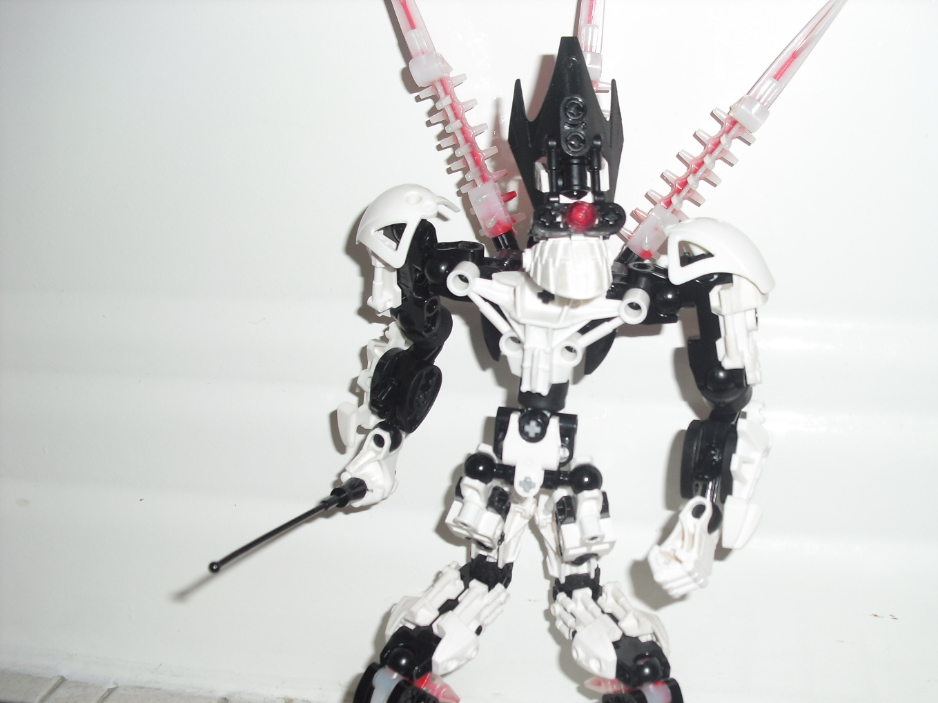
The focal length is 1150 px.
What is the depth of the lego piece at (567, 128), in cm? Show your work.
Opposite edges: (566, 36), (566, 196)
Actual size ≈ 4.2 cm
Size in the image = 196 - 36 = 160 px
Depth = focal length · actual size / size in the image = 1150 · 4.2 / 160 = 30.2 cm
